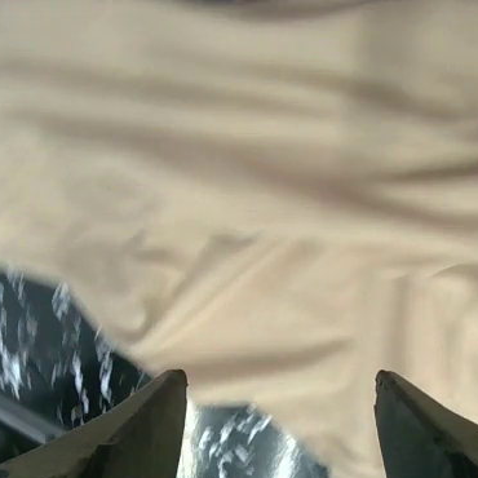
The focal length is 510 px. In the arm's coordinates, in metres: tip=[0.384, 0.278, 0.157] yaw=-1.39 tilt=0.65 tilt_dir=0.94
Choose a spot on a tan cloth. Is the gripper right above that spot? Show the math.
Tan cloth: pixel (293, 200)
Where the gripper would land: (406, 254)
Gap right in the picture ≈ -0.067 m
Gap up in the picture ≈ 0.021 m
Picture right, in the arm's axes = (cos(yaw), sin(yaw)) = (cos(-1.39), sin(-1.39)) = (0.180, -0.984)
Picture up, in the arm's axes = (-sin(yaw), cos(yaw)) = (0.984, 0.180)
Move = gap right * picture right + gap up * picture up = -0.067 * (0.180, -0.984) + 0.021 * (0.984, 0.180) = (0.009, 0.070) m
Target = tip + move = (0.384, 0.278) + (0.009, 0.070) = (0.393, 0.348) m
Distance to move = sqrt(0.009^2 + 0.070^2) = 0.071 m
Lined up (within 0.02 m)? 0.071 >= 0.02, so no
